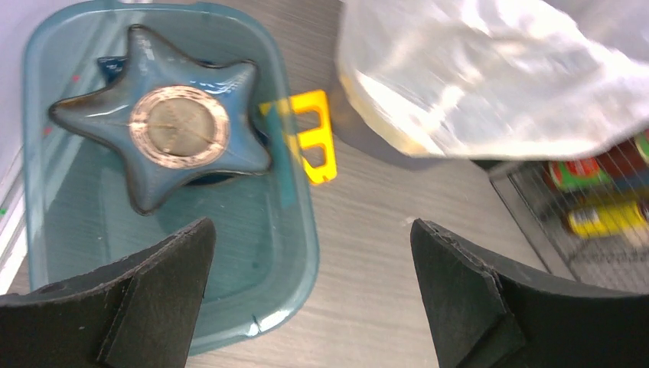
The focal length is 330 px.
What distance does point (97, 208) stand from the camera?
14.59 inches

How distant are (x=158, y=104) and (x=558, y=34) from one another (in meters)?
0.382

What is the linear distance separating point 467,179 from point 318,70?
0.949ft

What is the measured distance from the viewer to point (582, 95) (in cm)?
23.1

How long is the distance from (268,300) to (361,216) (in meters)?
0.177

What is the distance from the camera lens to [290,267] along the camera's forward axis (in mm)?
360

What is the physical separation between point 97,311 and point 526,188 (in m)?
0.617

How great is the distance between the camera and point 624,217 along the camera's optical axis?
43.2 cm

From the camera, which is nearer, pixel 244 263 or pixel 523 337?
pixel 523 337

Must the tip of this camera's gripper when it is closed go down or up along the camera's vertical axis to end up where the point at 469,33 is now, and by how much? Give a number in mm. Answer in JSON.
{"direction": "up", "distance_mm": 117}

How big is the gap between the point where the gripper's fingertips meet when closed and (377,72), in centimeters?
17.8

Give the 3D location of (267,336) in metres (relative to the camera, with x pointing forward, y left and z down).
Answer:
(0.387, 0.067, 0.179)

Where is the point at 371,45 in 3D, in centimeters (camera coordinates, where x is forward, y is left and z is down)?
(26.4, -3.8, -11.1)

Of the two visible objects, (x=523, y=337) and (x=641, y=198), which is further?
(x=641, y=198)

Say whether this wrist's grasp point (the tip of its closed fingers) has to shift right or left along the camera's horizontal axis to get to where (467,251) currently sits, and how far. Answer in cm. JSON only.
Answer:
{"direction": "right", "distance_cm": 4.8}

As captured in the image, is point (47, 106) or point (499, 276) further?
point (47, 106)

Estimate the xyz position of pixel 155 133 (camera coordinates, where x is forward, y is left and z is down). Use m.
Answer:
(0.370, 0.190, -0.057)

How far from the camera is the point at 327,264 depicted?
0.429 meters

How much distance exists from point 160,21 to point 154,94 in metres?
0.081

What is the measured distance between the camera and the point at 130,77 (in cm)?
36.6

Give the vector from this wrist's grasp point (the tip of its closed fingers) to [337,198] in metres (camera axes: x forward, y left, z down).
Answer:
(0.307, -0.021, 0.000)

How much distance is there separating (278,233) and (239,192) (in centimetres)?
7.2

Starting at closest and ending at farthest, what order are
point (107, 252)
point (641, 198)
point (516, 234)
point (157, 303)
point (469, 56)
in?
point (157, 303) < point (469, 56) < point (107, 252) < point (641, 198) < point (516, 234)

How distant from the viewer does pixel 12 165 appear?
385 millimetres

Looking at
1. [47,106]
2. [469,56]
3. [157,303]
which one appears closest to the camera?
[157,303]

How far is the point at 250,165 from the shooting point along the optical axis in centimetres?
37.8

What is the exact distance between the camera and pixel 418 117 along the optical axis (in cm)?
29.6
